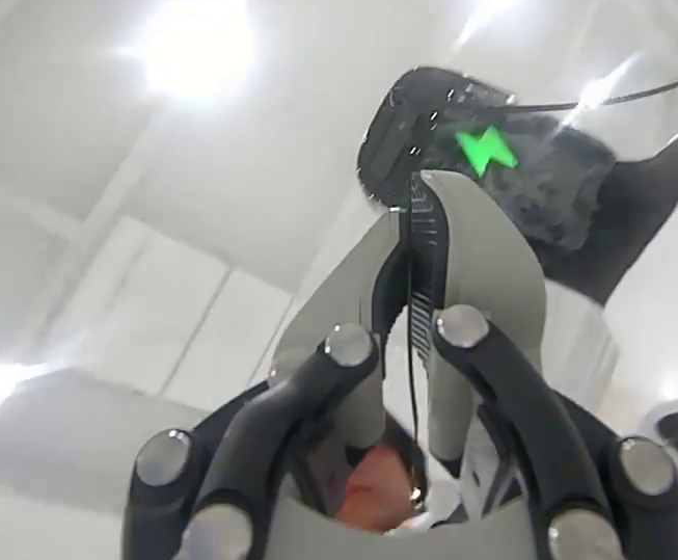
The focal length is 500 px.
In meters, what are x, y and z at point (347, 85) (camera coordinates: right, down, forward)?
(0.092, -1.545, 3.814)

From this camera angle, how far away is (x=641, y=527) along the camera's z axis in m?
0.065

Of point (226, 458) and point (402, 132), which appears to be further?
point (402, 132)

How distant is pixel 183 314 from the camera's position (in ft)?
13.068

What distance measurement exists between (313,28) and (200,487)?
404.6 cm

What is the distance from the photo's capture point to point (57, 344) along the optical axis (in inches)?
145.38

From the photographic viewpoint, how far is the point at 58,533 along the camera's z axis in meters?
3.385

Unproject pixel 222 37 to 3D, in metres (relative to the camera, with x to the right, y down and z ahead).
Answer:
(-0.847, -1.783, 3.537)

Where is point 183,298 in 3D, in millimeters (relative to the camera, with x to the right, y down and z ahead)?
(-1153, 134, 3953)

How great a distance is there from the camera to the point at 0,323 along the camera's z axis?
11.508 feet

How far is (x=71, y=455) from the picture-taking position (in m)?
3.655

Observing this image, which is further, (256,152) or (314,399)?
(256,152)

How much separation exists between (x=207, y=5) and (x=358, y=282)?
4000 millimetres

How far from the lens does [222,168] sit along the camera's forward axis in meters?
3.859

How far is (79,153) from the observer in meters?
3.560

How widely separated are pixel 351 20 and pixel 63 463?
148.90 inches

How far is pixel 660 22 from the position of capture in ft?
13.366

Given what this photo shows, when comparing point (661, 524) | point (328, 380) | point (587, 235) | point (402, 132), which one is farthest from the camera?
point (402, 132)

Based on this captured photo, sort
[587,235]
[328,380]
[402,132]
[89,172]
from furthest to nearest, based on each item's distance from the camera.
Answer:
[89,172]
[402,132]
[587,235]
[328,380]

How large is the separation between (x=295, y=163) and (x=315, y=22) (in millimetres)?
1105

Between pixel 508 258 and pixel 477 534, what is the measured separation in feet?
0.188

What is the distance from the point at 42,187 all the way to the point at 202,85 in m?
1.332

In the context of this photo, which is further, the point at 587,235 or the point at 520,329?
the point at 587,235
